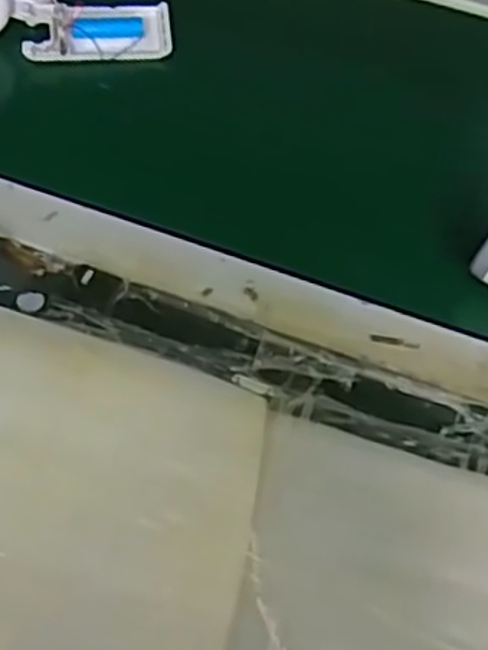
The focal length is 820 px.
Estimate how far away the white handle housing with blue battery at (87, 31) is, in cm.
59.0
